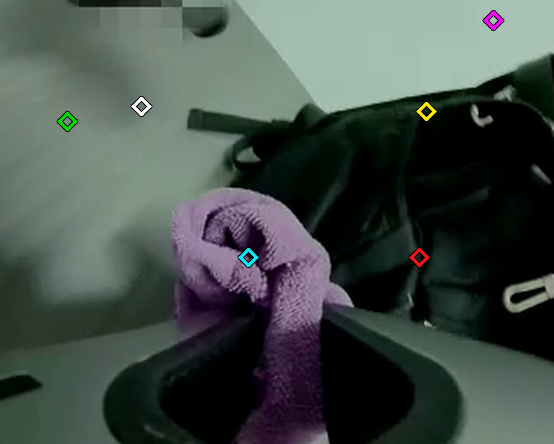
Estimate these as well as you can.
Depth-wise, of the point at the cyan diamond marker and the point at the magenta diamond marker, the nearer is the point at the cyan diamond marker.
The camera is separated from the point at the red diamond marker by 157 millimetres.
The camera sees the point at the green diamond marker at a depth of 176 millimetres.
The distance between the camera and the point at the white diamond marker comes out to 241 millimetres.
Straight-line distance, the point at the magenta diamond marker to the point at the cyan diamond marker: 777 millimetres.
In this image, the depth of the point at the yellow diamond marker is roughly 171 millimetres.
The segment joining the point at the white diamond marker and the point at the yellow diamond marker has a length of 270 millimetres.
